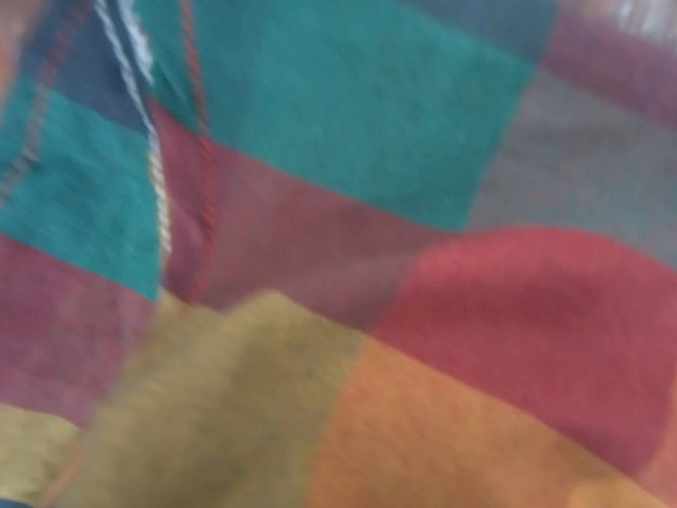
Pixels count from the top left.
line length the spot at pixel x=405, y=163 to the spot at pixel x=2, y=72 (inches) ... 3.9
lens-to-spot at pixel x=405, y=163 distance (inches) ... 3.2
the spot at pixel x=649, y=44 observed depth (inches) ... 2.9
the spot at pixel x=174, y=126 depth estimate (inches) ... 3.4
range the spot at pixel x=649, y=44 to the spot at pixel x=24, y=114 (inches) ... 5.8
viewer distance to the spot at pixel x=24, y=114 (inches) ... 3.6
